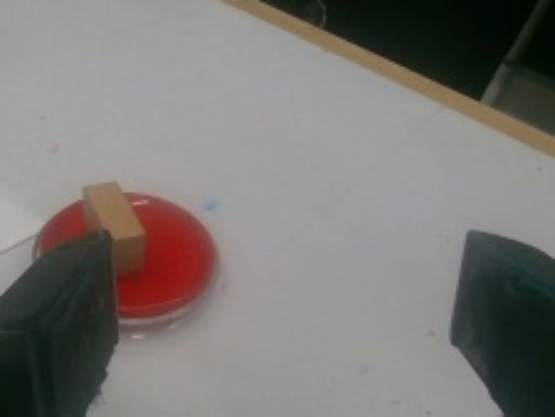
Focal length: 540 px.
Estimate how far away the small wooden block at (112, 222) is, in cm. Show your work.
Actual size ≈ 4.1 cm
Edge pixels: (92, 186), (138, 270)
Apparent size = sqrt((138 - 92)^2 + (270 - 186)^2) = 96 px
Depth = focal length * actual size / apparent size = 540 * 4.1 / 96 = 23.1 cm
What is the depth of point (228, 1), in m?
0.583
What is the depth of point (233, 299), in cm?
24.8
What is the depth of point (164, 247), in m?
0.241
